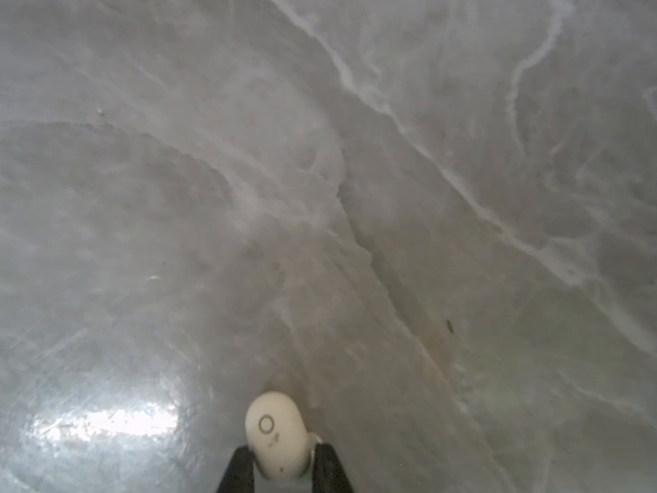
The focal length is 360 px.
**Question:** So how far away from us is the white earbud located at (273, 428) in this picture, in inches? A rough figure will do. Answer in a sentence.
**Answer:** Measured from the camera, the white earbud located at (273, 428) is 4 inches away.

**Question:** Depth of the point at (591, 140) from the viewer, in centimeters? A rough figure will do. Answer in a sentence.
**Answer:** The point at (591, 140) has a depth from the camera of 12 centimeters.

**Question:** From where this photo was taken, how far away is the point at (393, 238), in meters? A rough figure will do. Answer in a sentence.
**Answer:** Measured from the camera, the point at (393, 238) is 0.11 meters away.

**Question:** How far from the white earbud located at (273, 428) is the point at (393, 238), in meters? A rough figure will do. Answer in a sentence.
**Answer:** The segment joining the point at (393, 238) and the white earbud located at (273, 428) has a length of 0.06 meters.

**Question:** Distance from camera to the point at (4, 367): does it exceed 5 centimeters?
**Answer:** yep

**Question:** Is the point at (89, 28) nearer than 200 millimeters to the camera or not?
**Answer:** yep

